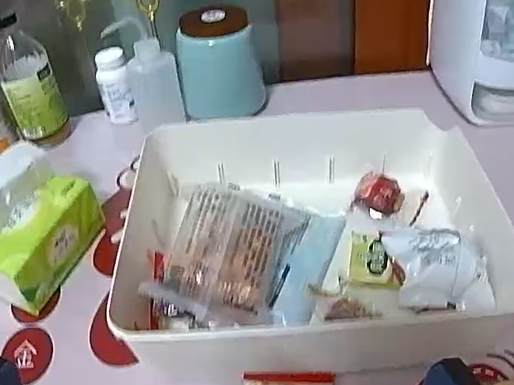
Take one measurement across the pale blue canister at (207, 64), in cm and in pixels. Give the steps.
True size ≈ 10.0 cm
Edge pixels: (178, 69), (257, 56)
Apparent size = √((257 - 178)² + (69 - 56)²) = 80 px
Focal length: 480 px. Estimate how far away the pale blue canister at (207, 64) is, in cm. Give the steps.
Depth = focal length · true size / apparent size = 480 · 10.0 / 80 = 60.0 cm
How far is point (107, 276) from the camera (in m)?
0.47
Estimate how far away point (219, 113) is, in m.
0.61
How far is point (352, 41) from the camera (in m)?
0.68
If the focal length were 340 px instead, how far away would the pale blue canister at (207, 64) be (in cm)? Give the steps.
Depth = focal length · true size / apparent size = 340 · 10.0 / 80 = 42.5 cm
